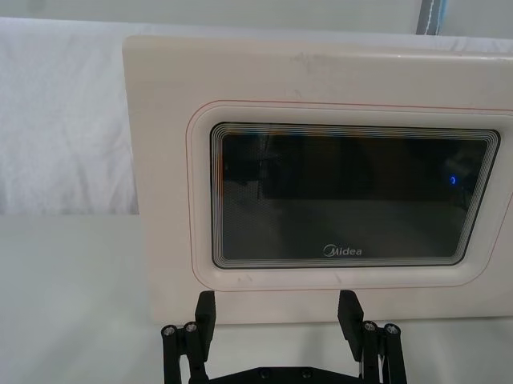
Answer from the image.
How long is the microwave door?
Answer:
22.6 cm.
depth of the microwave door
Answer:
25.6 cm.
